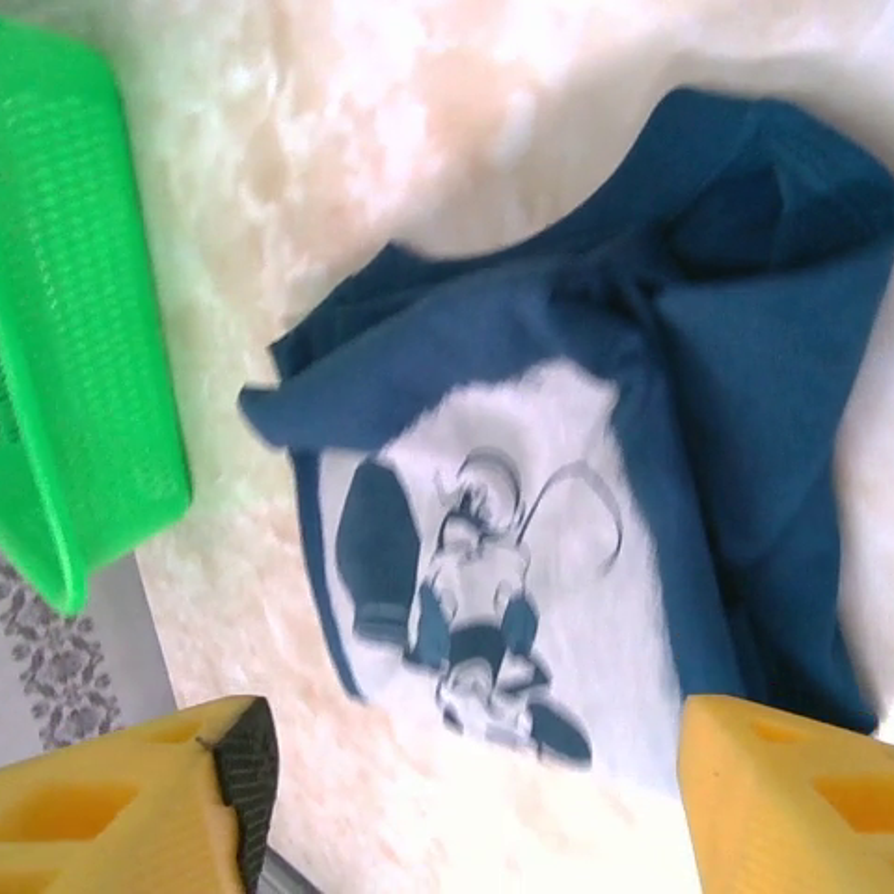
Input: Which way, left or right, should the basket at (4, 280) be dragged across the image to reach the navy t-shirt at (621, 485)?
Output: Right.
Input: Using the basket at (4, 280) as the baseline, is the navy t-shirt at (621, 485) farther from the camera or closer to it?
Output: Closer.
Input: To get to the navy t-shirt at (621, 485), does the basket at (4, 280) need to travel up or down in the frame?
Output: Down.
